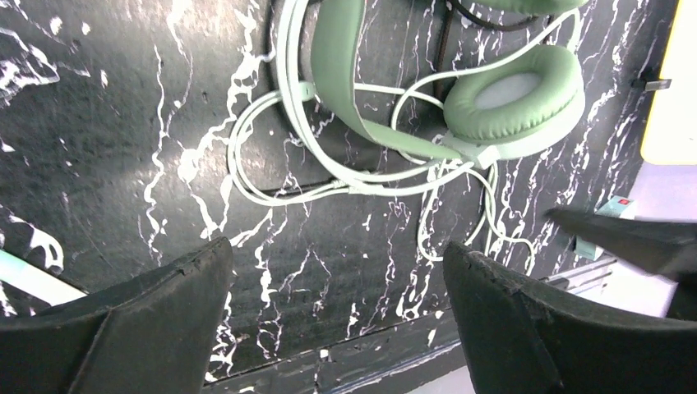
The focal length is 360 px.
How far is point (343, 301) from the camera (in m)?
0.342
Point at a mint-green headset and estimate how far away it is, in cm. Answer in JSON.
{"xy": [514, 104], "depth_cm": 25.2}
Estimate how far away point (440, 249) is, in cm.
39.6
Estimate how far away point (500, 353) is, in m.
0.094
